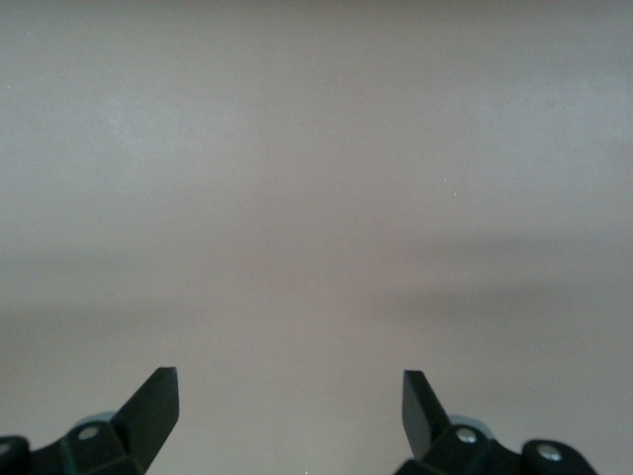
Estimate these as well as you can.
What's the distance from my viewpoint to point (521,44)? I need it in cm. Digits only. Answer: 48.1
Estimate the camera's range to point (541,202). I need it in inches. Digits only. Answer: 20.3
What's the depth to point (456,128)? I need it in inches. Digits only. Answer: 19.7
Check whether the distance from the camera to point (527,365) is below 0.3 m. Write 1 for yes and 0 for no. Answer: 0
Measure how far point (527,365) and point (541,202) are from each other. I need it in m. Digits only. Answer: 0.238
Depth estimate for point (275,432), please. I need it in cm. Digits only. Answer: 58.2
